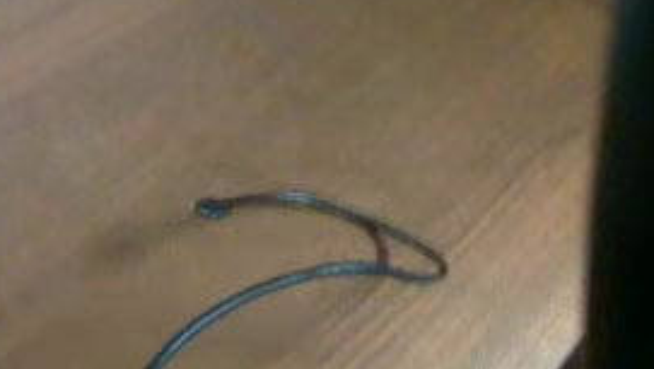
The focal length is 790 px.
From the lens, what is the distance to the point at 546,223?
0.54 meters

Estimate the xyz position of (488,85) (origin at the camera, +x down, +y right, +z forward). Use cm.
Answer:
(-7.6, 12.5, 59.9)

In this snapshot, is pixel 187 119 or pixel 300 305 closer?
pixel 300 305

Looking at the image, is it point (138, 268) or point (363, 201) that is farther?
point (363, 201)

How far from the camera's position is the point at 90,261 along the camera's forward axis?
0.47 meters

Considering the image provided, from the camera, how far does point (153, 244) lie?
1.581ft

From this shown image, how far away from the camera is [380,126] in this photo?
1.834ft

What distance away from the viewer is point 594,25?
0.66 meters

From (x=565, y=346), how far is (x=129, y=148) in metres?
0.30

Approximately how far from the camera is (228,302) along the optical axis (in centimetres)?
46.8

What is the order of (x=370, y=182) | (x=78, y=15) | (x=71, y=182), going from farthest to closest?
(x=78, y=15) > (x=370, y=182) > (x=71, y=182)

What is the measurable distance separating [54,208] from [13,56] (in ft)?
0.38

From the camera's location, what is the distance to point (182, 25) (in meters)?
0.58

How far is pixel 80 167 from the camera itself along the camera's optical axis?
50.5cm

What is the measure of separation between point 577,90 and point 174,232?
33.1 cm

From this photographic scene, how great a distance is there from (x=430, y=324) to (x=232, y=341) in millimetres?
118

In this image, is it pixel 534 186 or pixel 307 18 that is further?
pixel 307 18

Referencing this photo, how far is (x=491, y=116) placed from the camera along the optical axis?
582 mm

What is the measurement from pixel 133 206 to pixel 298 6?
0.21 metres

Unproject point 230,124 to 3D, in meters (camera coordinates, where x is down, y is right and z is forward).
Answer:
(-0.038, -0.060, 0.540)

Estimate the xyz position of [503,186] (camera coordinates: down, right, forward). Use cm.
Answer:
(0.2, 12.5, 54.6)

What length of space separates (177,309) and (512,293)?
0.21 m

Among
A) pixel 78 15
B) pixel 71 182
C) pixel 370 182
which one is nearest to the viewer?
pixel 71 182
